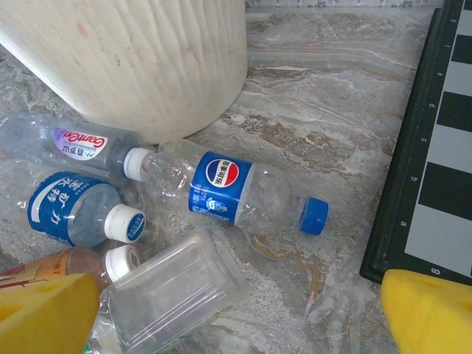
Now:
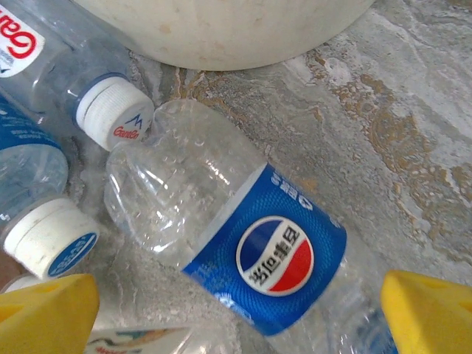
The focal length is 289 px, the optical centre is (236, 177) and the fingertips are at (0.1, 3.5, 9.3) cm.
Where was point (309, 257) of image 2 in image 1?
[236, 167]
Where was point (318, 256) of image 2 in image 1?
[239, 167]
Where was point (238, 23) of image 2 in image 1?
[182, 107]
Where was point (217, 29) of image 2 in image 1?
[174, 113]
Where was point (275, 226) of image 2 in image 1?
[218, 161]
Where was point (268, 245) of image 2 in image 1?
[217, 168]
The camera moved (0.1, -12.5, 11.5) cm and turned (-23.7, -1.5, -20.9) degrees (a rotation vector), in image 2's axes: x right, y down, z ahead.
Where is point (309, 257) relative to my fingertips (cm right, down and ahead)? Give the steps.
In image 1: (236, 167)
Lens distortion: small
Without the rotation = (236, 167) rotated by (23.7, 1.5, 20.9) degrees = (271, 43)
Parallax in y = 43 - 257 = -214 px
Pixels from centre = 43 - 177 = -134 px
Depth = (focal length · move down - pixels from centre · move ahead) / parallax = (289 · (-12.5) - (-134) · 11.5) / (-214) = (-3612.5 - (-1541)) / (-214) = -2071.5 / (-214) = 9.7 cm
Right of the camera = (x - centre x) · depth / focal length = (309 - 236) · 9.7 / 289 = 2.5 cm
Down from the camera = (y - centre y) · depth / focal length = (257 - 177) · 9.7 / 289 = 2.7 cm
From the fingertips = (right, down, depth) - fingertips = (2.5, 2.7, 9.7) - (0.1, 3.5, 9.3) = (2.4, -0.8, 0.4) cm
Between the fingers? maybe
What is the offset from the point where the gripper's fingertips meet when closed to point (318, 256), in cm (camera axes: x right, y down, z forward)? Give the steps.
In image 1: (239, 167)
Lens distortion: small
Without the rotation = (239, 167) rotated by (23.7, 1.5, 20.9) degrees = (274, 44)
Parallax in y = 44 - 256 = -212 px
Pixels from centre = 44 - 177 = -133 px
Depth = (focal length · move down - pixels from centre · move ahead) / parallax = (289 · (-12.5) - (-133) · 11.5) / (-212) = (-3612.5 - (-1529.5)) / (-212) = -2083 / (-212) = 9.8 cm
Right of the camera = (x - centre x) · depth / focal length = (318 - 236) · 9.8 / 289 = 2.8 cm
Down from the camera = (y - centre y) · depth / focal length = (256 - 177) · 9.8 / 289 = 2.7 cm
From the fingertips = (right, down, depth) - fingertips = (2.8, 2.7, 9.8) - (0.1, 3.5, 9.3) = (2.7, -0.8, 0.5) cm
Between the fingers? maybe
